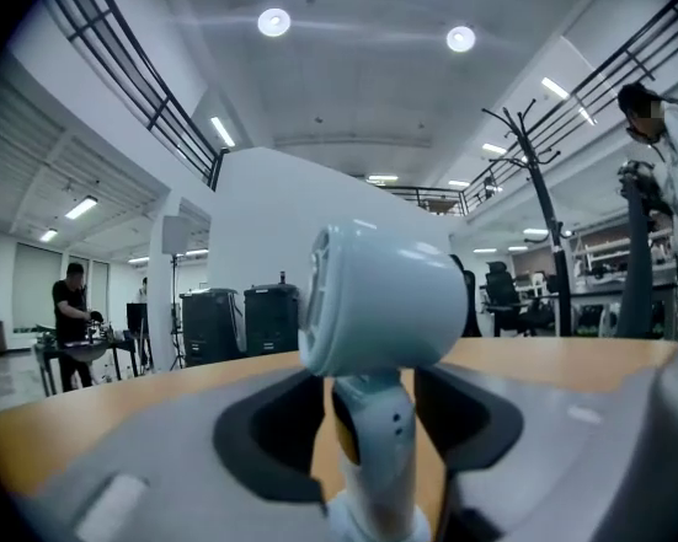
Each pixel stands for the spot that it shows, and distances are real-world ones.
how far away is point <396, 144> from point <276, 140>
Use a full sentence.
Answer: The straight-line distance between point <276, 140> and point <396, 144> is 3525 millimetres.
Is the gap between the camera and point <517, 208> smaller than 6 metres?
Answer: yes
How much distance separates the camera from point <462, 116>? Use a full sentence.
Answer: In this image, the depth of point <462, 116> is roughly 3262 millimetres.
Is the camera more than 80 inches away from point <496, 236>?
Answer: yes
